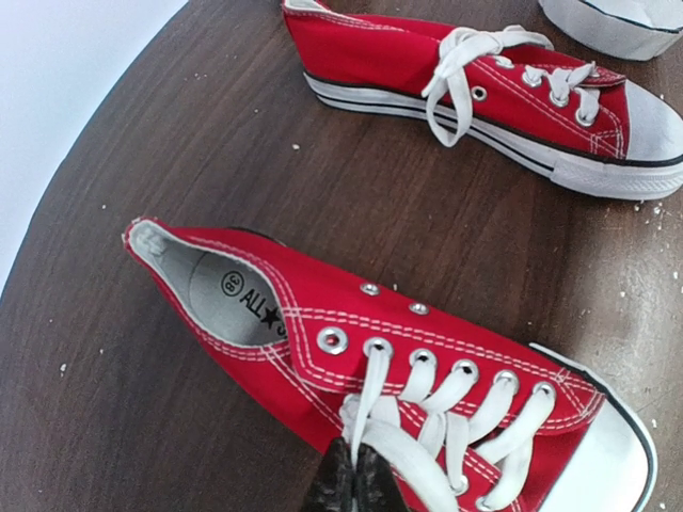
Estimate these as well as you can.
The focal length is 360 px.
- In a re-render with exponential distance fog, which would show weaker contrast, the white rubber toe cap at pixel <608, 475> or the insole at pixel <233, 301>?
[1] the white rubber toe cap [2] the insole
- 2
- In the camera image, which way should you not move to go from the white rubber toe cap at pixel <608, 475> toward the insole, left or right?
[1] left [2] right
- 2
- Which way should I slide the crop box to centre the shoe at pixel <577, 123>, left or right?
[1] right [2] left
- 1
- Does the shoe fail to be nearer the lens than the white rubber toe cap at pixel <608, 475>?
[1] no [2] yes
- 2
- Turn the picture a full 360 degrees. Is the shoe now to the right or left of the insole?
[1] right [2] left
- 1
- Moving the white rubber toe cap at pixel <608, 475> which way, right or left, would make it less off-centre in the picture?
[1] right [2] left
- 2
